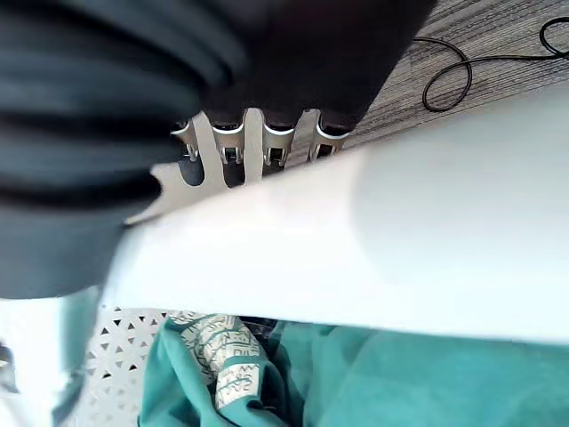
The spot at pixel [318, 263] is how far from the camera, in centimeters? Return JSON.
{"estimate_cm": 7.3}

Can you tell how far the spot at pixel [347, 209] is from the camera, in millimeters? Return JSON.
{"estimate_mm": 70}

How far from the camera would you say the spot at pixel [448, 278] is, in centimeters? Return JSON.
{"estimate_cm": 6.9}

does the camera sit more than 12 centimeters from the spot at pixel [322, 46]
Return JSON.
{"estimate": false}

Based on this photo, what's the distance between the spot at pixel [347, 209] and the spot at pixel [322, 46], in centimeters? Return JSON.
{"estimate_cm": 3.8}

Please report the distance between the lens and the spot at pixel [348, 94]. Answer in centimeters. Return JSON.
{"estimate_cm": 7.2}

